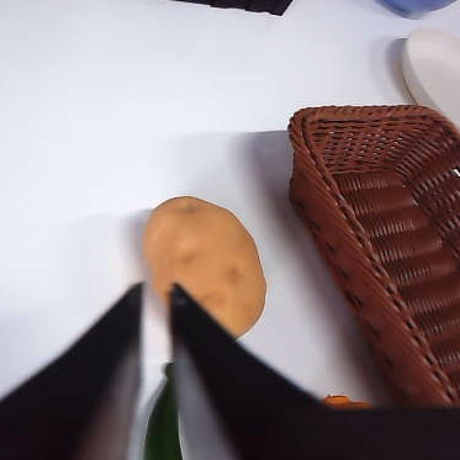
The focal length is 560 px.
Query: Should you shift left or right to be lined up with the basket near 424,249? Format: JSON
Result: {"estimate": "right"}
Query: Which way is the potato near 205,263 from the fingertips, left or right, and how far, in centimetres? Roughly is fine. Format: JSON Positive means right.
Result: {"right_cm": 3}
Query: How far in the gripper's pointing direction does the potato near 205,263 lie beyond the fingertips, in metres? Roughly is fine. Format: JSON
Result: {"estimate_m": 0.16}
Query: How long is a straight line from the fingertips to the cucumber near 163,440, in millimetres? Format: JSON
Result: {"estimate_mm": 189}
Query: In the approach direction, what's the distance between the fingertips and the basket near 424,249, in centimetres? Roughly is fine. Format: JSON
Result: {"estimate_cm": 28}
